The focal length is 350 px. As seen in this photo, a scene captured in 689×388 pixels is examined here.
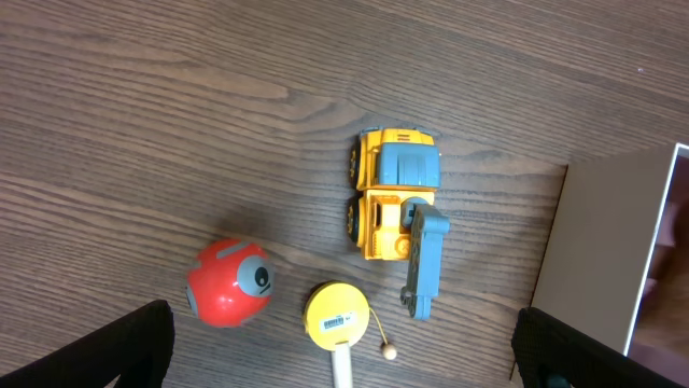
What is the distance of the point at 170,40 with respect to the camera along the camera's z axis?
279 mm

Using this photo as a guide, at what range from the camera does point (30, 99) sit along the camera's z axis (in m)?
0.266

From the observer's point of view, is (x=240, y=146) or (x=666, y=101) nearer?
(x=240, y=146)

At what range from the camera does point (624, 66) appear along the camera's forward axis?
1.039ft

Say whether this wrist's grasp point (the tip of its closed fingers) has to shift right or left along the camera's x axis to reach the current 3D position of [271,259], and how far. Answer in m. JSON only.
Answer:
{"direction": "left", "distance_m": 0.057}

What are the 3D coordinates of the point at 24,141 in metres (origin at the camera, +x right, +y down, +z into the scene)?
(-0.245, -0.041, 0.263)

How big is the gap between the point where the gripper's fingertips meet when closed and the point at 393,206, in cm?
13.2

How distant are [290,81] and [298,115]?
3.0 cm

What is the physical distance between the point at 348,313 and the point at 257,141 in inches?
5.95

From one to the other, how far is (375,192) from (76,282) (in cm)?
23.3

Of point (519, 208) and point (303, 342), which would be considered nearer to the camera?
point (303, 342)

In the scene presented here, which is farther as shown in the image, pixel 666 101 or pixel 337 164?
pixel 666 101

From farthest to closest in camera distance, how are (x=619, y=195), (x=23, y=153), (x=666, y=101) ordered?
(x=666, y=101), (x=23, y=153), (x=619, y=195)

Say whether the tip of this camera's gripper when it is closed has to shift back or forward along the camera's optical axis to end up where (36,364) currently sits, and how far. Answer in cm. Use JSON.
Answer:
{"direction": "back", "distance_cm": 3.4}

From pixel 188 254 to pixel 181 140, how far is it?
0.294ft

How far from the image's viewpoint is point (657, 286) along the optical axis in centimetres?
21.9

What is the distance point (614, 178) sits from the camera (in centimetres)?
25.2

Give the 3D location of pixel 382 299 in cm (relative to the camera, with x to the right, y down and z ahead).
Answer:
(2.9, 8.3, 28.1)

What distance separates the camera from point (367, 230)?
24.0 centimetres

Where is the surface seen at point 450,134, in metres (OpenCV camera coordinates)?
(0.088, -0.052, 0.296)

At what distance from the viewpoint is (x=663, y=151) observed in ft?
0.723

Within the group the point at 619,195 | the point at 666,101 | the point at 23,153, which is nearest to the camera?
the point at 619,195

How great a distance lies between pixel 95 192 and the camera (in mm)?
266

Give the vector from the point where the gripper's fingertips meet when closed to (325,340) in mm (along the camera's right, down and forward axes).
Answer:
(-14, 73, 163)

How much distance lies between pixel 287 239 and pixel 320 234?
0.085 ft

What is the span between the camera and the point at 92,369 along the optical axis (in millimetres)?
66

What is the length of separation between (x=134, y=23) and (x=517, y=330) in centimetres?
33.3
